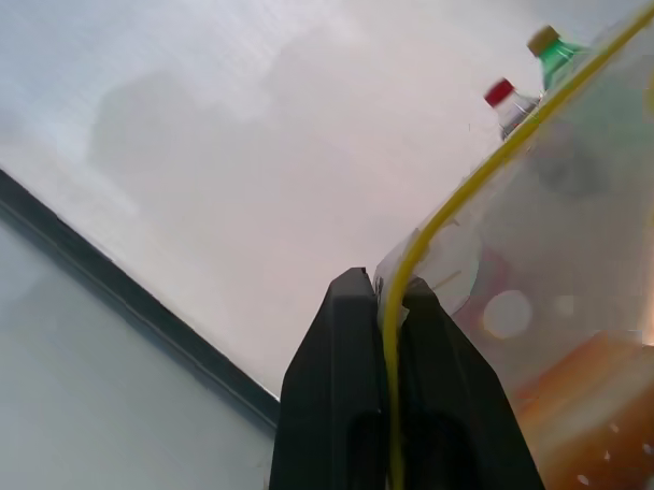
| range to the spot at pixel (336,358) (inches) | 2.6 |
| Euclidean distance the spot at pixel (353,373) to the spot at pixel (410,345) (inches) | 0.4 |
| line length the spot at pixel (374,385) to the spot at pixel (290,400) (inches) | 0.5 |
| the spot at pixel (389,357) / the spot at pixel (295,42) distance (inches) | 21.6 |
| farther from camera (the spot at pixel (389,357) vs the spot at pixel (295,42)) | spot at pixel (295,42) |
